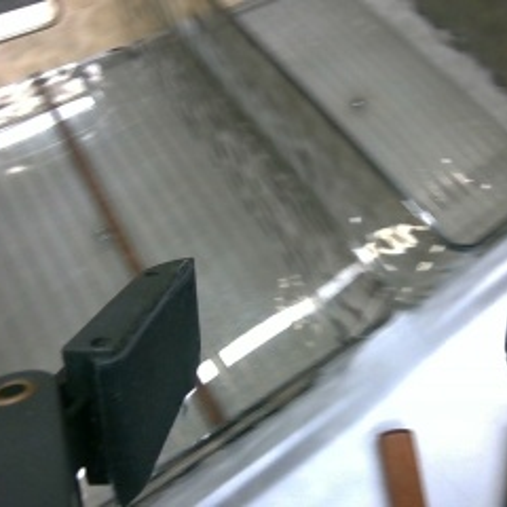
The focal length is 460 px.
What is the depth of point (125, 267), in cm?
23.7
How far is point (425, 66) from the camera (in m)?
0.33
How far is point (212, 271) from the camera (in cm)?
24.2
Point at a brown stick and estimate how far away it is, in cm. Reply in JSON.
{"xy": [396, 440], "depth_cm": 20.8}
